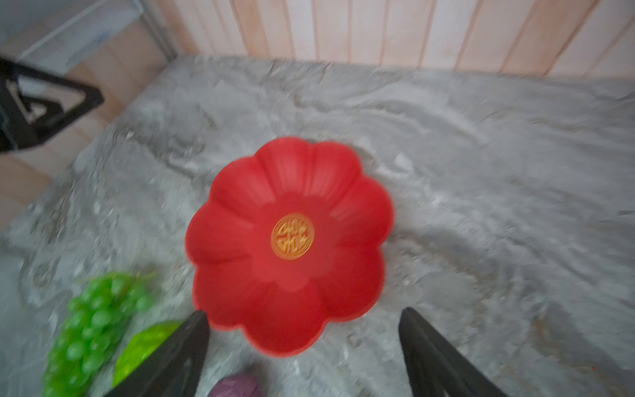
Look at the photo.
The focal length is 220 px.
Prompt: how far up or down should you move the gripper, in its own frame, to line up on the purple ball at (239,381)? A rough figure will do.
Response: 15 centimetres down

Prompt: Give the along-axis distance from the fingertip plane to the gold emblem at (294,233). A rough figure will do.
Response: 19 centimetres

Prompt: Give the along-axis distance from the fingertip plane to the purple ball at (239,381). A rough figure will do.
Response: 5 centimetres

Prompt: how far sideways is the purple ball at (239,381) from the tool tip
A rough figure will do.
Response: 6 centimetres to the left

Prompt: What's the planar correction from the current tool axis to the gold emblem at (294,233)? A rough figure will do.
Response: 1 centimetre to the left / 10 centimetres down

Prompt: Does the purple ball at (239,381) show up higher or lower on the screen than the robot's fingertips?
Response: lower

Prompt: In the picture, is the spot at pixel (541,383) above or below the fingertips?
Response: below

